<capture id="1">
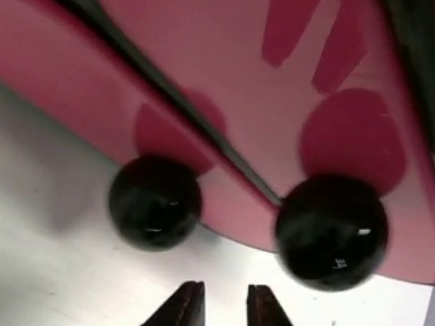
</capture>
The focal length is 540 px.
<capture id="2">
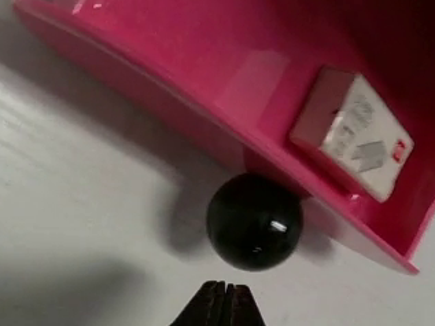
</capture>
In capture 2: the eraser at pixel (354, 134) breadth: 0.033 m
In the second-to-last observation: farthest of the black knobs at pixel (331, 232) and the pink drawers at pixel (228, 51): the black knobs
